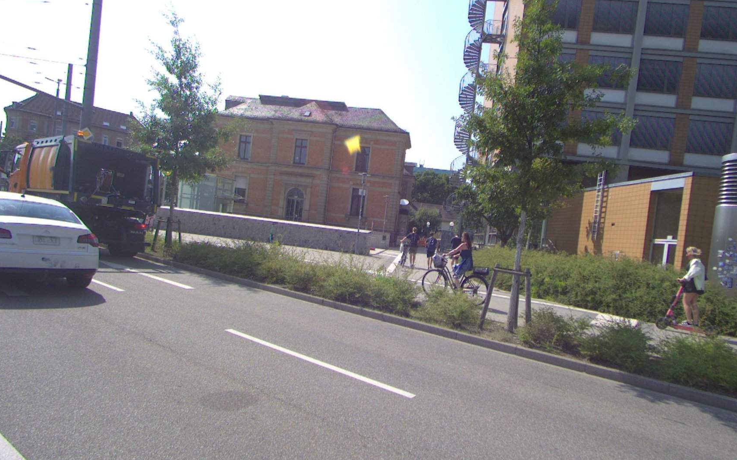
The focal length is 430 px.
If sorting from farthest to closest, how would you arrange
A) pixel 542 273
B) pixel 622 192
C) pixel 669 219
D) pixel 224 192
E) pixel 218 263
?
1. pixel 224 192
2. pixel 622 192
3. pixel 669 219
4. pixel 542 273
5. pixel 218 263

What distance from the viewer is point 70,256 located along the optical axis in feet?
21.9

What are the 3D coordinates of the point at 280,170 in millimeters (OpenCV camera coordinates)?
(-8781, -5715, 42802)

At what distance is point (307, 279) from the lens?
385 inches

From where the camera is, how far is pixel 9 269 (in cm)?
609

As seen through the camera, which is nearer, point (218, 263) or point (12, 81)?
point (218, 263)

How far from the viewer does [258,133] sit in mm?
43973

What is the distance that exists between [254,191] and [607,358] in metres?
40.8

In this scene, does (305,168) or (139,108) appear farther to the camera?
(305,168)

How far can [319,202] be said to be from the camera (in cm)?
4219

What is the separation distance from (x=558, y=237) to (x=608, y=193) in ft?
20.1

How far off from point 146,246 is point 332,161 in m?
31.2

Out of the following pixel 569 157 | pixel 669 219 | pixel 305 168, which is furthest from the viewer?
pixel 305 168

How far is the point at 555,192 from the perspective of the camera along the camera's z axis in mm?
7326

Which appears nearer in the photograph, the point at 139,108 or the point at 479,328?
the point at 479,328

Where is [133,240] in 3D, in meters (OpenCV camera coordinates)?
(-6.96, 0.31, 12.79)

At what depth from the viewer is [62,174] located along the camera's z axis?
37.4ft

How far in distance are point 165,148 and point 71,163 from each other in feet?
10.7

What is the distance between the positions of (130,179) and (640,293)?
14496mm

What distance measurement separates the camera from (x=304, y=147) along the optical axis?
140 feet

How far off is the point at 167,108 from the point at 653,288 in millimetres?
15279

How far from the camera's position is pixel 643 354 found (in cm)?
595

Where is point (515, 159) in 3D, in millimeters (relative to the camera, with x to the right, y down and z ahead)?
(2631, -1214, 7667)
